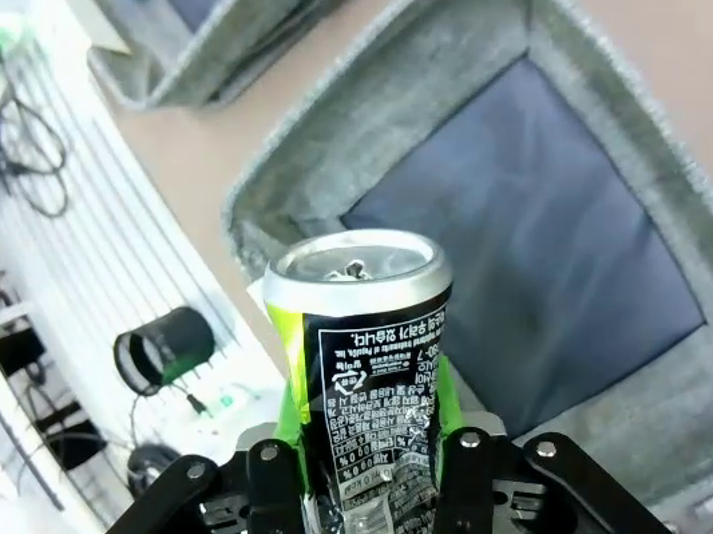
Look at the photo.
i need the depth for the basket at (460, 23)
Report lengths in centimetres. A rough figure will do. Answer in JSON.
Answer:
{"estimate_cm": 23}
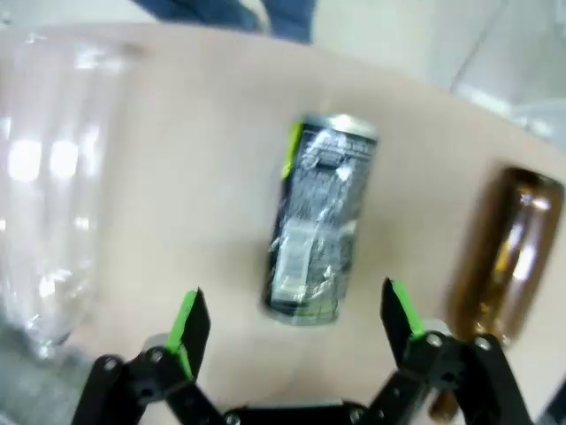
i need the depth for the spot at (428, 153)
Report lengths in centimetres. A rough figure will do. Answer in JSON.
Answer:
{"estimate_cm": 19}
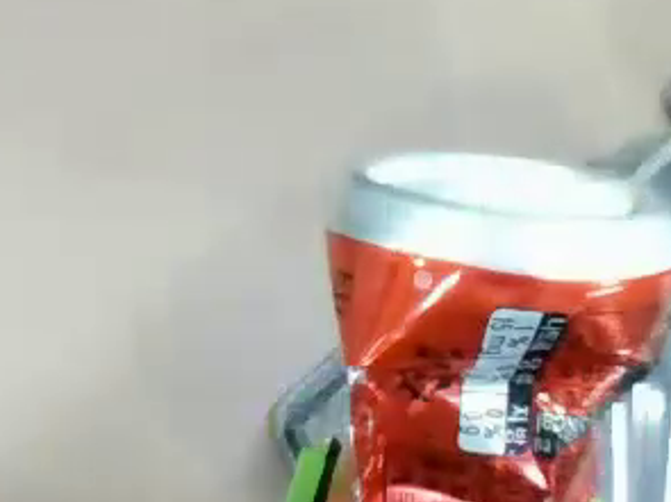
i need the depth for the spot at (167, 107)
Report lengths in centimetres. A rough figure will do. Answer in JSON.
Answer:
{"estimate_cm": 37}
